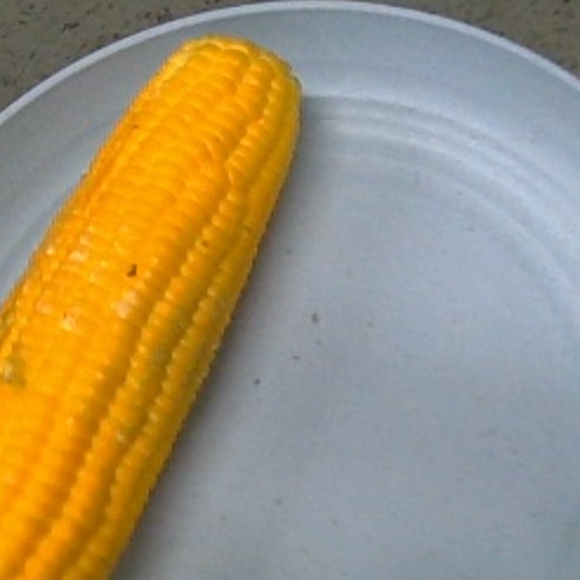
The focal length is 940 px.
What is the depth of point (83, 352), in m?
0.206
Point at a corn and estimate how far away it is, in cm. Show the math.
Pixel: (22, 493)
Edge pixels: (15, 286), (200, 385)
Size in the image = sqrt((200 - 15)**2 + (385 - 286)**2) = 210 px
Actual size ~ 4.7 cm
Depth = focal length * actual size / size in the image = 940 * 4.7 / 210 = 21.0 cm
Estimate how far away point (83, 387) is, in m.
0.204
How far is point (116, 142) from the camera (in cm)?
22.9
